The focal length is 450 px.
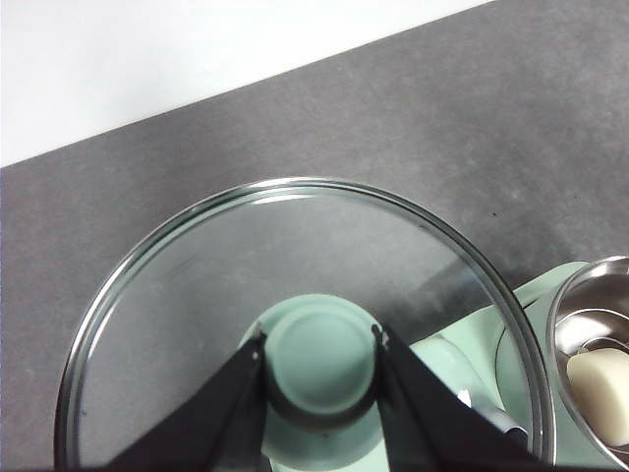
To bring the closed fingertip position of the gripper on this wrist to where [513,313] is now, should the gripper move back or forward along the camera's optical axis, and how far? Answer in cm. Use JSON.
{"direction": "forward", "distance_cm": 3.2}

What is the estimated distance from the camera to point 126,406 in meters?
0.40

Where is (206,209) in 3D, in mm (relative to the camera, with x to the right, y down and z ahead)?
(-43, -10, 166)

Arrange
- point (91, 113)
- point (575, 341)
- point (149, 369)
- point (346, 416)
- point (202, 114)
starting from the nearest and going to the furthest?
point (346, 416) → point (575, 341) → point (149, 369) → point (91, 113) → point (202, 114)

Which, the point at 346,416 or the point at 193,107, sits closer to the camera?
the point at 346,416

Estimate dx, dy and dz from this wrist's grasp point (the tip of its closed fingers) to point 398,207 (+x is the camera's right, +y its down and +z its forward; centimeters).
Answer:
(2.9, -4.1, 5.1)

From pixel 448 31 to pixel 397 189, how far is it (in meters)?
0.28

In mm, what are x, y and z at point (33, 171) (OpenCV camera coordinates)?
(-315, -71, 490)

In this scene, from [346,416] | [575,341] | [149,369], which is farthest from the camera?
[149,369]

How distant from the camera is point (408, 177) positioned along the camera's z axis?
522 millimetres

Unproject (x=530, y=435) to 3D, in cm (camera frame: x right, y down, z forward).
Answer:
(6.6, 6.3, 14.3)

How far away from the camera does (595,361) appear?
31.9 centimetres

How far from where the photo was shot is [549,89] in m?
0.60

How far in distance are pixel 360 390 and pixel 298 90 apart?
51.6cm

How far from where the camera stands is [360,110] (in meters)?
0.56

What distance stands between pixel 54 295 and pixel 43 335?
0.04 meters

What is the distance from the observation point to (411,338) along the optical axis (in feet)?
1.42

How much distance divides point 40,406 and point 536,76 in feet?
2.23

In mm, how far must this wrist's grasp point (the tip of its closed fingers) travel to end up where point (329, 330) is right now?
16

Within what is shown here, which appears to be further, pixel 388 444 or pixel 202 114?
pixel 202 114

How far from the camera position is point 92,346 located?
14.5cm

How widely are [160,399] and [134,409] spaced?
0.02m

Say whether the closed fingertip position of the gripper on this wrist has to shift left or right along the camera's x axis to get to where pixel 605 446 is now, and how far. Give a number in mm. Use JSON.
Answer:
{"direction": "right", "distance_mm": 174}

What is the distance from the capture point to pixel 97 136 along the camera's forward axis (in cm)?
51.6

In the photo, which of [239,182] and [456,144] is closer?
[239,182]

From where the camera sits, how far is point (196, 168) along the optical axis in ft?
1.66

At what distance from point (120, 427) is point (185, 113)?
348 millimetres
